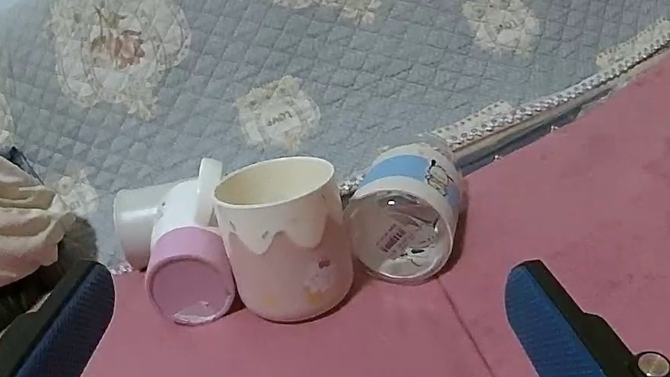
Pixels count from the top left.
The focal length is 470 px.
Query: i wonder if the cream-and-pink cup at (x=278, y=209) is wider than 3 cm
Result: Yes
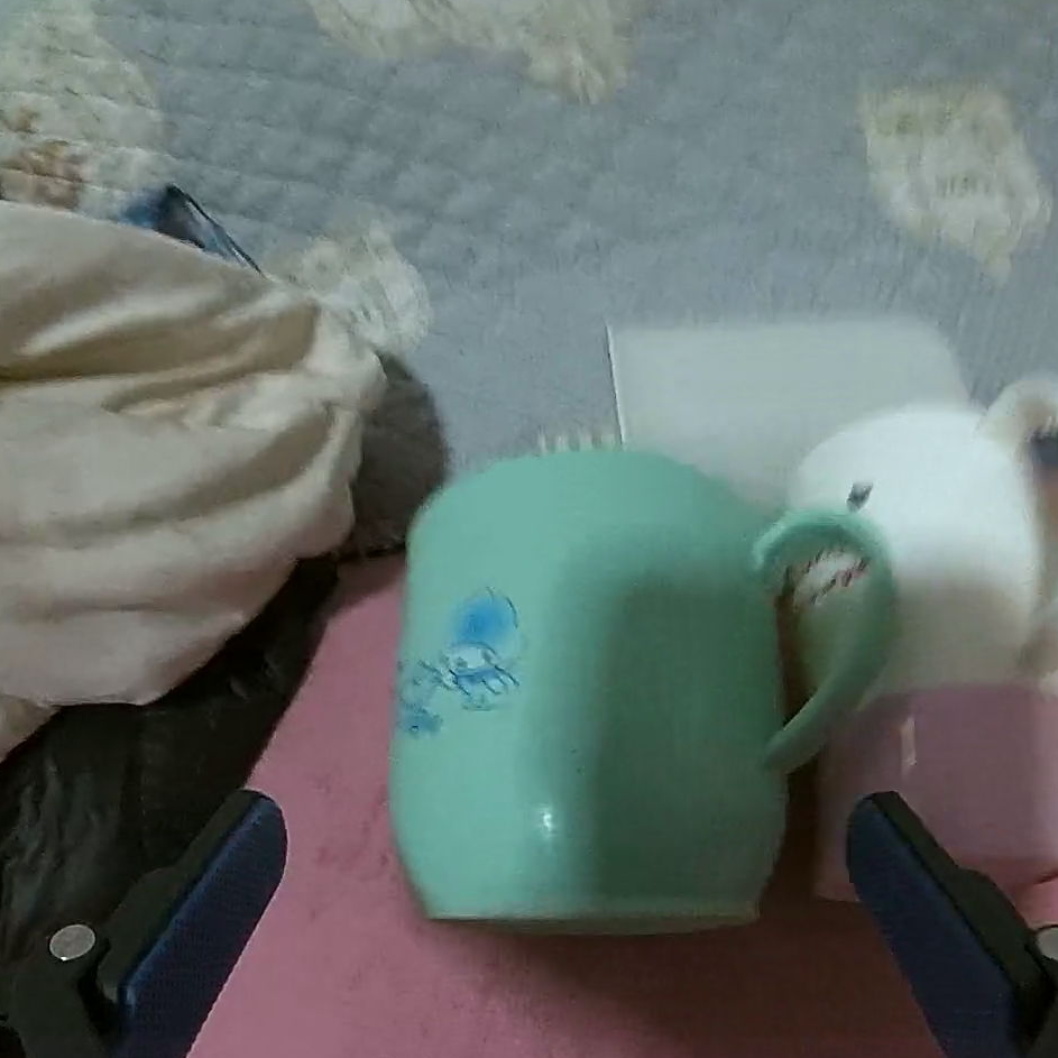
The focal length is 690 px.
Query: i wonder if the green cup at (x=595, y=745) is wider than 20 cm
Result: No
